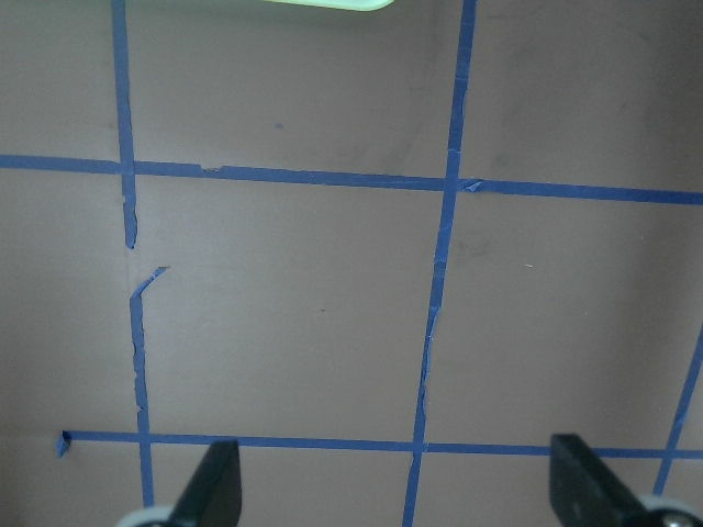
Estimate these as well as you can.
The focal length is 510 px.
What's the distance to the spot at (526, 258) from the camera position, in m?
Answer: 0.410
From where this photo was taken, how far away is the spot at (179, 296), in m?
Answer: 0.410
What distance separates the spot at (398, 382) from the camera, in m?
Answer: 0.441
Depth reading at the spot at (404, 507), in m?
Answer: 0.484
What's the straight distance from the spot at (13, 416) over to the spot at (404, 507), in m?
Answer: 0.360
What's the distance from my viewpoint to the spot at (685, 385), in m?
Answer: 0.453
